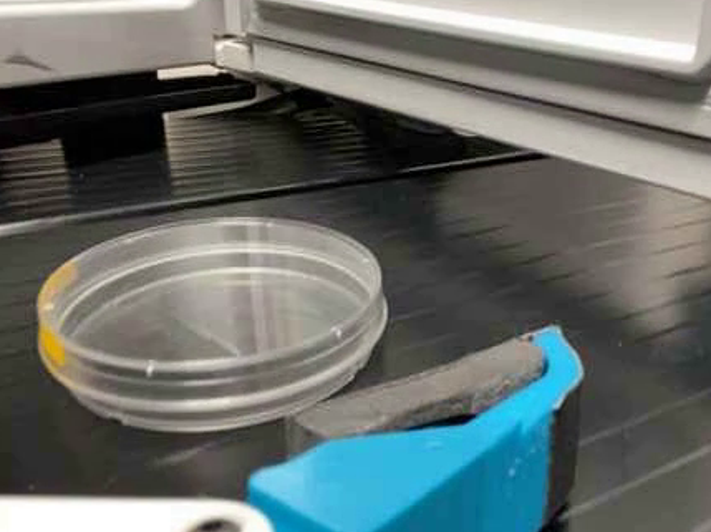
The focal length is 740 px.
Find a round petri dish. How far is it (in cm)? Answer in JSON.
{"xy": [224, 324], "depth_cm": 23.0}
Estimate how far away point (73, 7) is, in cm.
36.8
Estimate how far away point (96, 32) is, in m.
0.38
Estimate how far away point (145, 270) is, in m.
0.24
